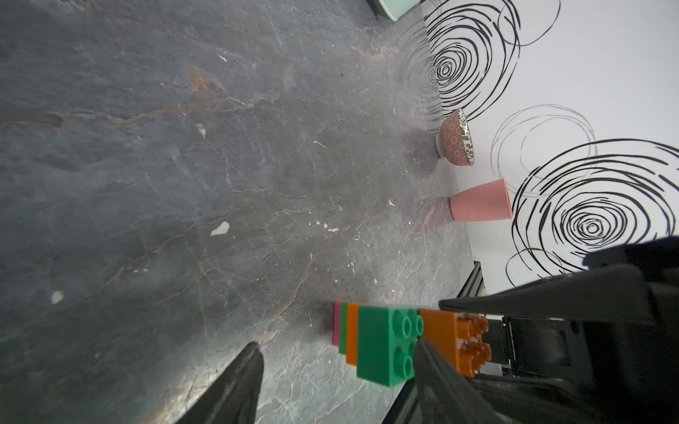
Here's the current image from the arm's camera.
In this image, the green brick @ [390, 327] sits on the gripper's right.
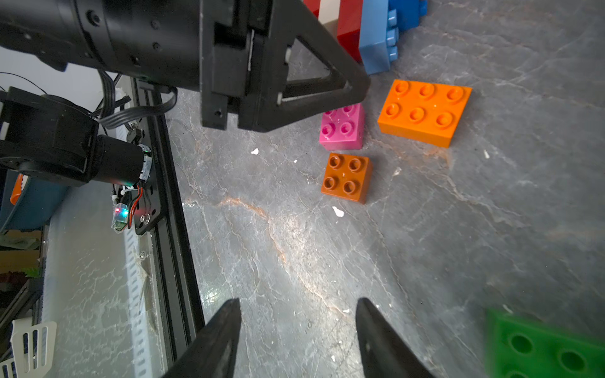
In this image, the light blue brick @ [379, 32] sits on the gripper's right.
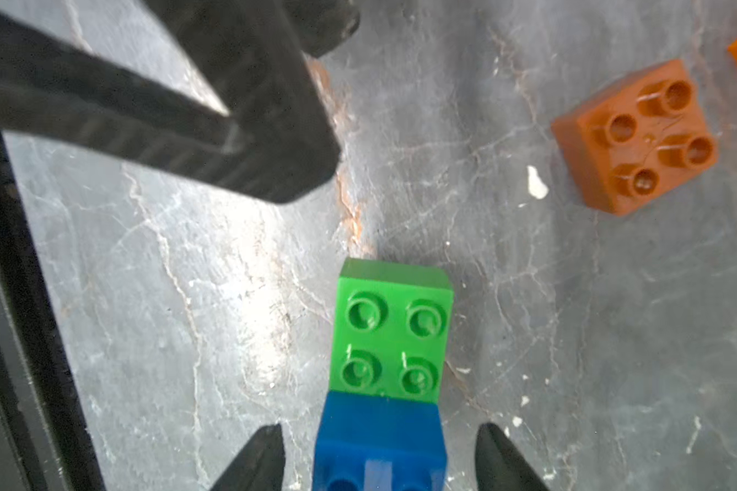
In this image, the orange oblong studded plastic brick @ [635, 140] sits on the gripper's right.
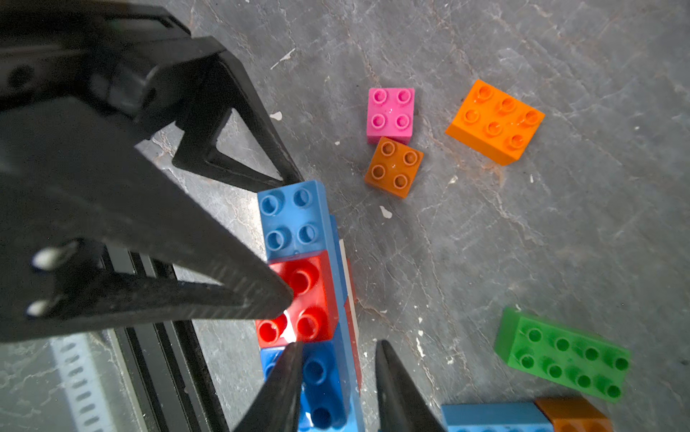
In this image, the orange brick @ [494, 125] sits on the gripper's right.
